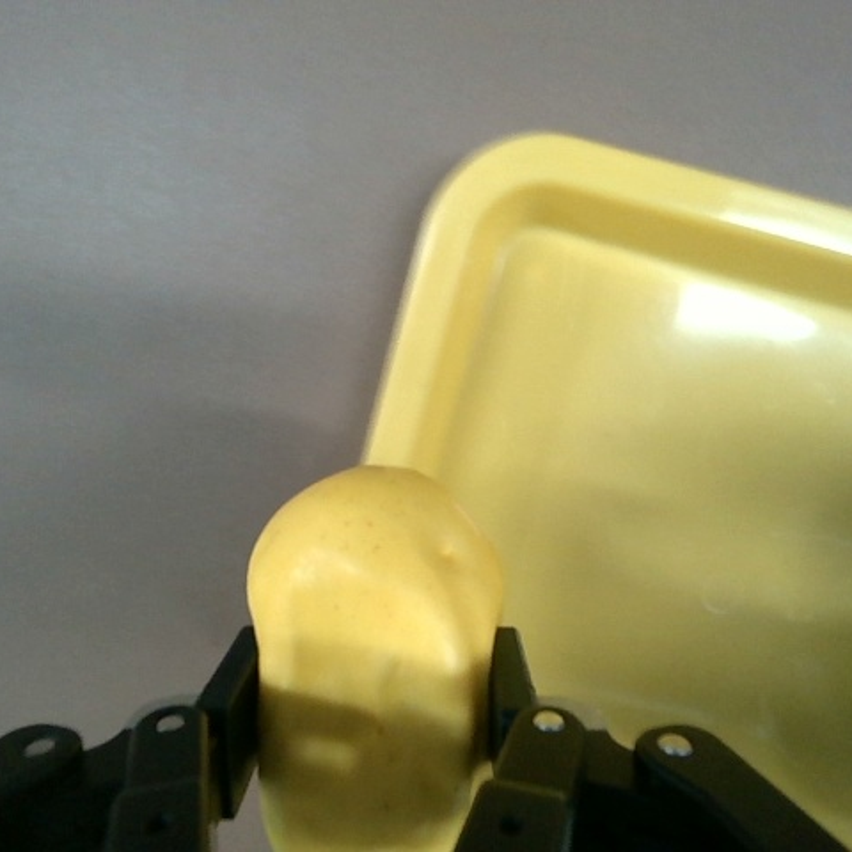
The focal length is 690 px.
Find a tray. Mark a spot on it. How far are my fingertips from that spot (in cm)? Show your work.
Where the fingertips would meet: pixel (379, 693), depth ~ 16.4 cm
Tray: pixel (691, 386), depth ~ 23.9 cm
Forward = object depth - fingertip depth = 23.9 - 16.4 = 7.5 cm
Right of the fingertips ~ 10.4 cm
Down from the fingertips ~ -7.9 cm
Total distance = sqrt(forward**2 + right**2 + down**2) = sqrt(7.5**2 + 10.4**2 + (-7.9)**2) = 15.1 cm
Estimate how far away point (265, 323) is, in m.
0.255
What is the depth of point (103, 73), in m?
0.246
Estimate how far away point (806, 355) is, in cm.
23.2
